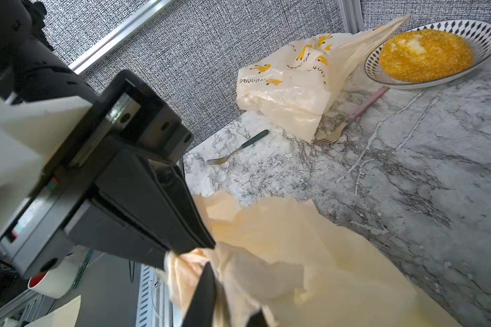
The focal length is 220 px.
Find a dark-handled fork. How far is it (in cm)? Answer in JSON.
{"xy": [263, 134], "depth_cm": 62.5}
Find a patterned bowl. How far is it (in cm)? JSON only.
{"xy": [482, 35], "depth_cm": 42.0}
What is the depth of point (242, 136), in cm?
67.9
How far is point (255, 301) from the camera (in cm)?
7.2
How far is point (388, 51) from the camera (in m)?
0.480
